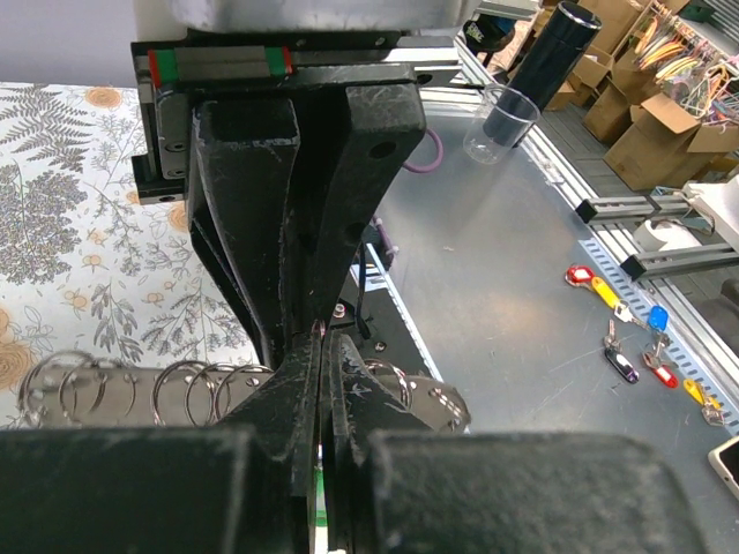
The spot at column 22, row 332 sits 377 millimetres from the camera.
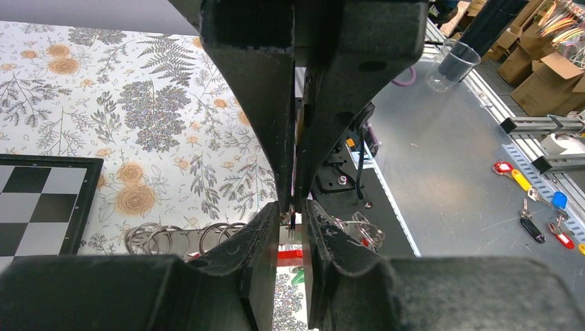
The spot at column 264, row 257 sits 96 millimetres from the camera.
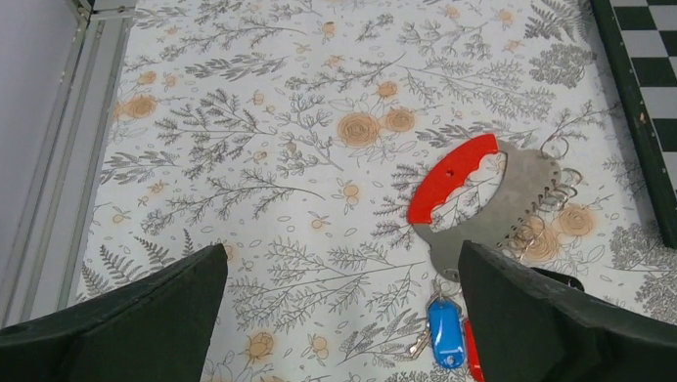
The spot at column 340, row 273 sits 337 millimetres from the camera.
